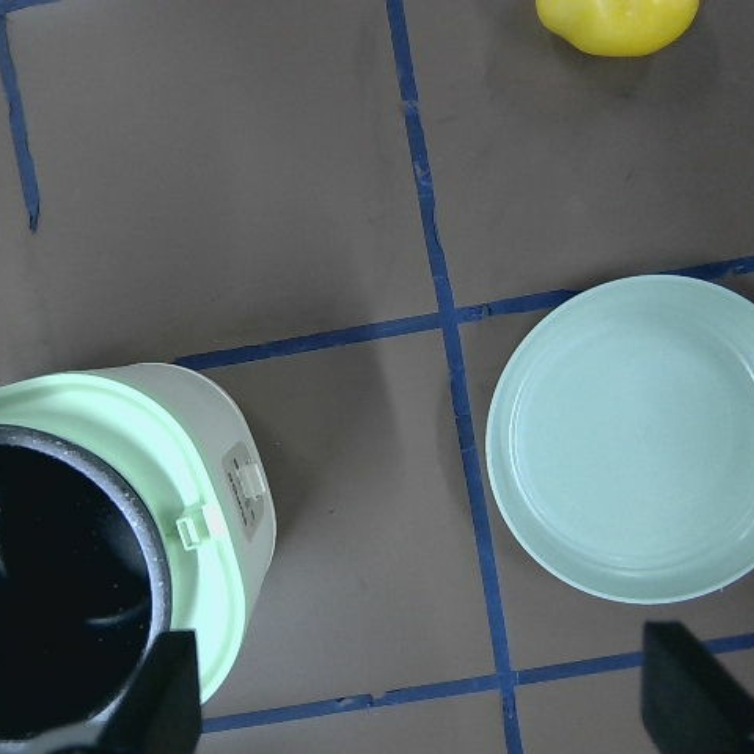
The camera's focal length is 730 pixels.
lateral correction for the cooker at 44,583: left
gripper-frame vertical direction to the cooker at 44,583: down
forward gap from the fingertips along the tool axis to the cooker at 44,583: 0.238 m
